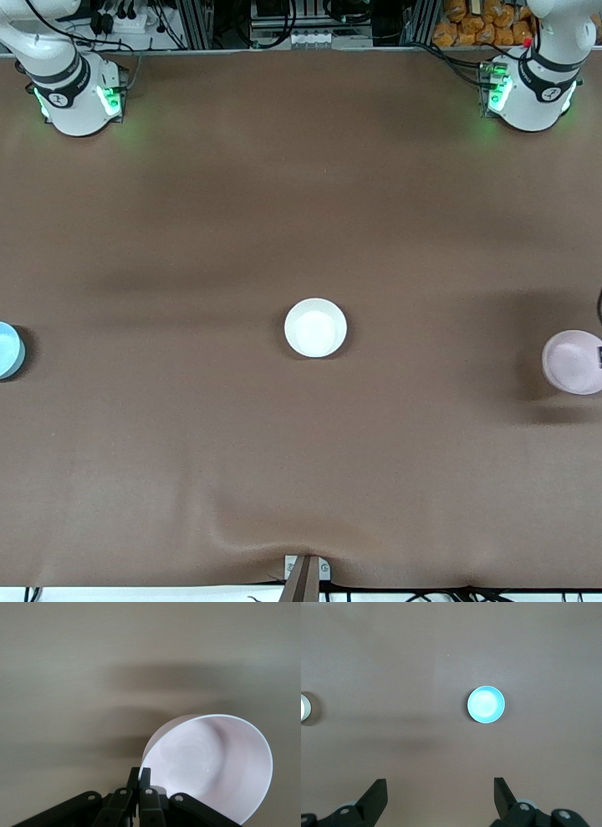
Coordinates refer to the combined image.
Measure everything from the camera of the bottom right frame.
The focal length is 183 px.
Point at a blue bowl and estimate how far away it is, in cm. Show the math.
Location: (485, 704)
Edge pixels: (467, 704), (505, 704)
Size in pixels = 505 − 467 = 38 px
True size ≈ 12.5 cm
Distance = focal length × true size ÷ size in pixels = 183 × 12.5 ÷ 38 = 60.2 cm
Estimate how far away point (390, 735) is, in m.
0.637
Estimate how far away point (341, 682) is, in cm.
61.4
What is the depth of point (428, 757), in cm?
64.8
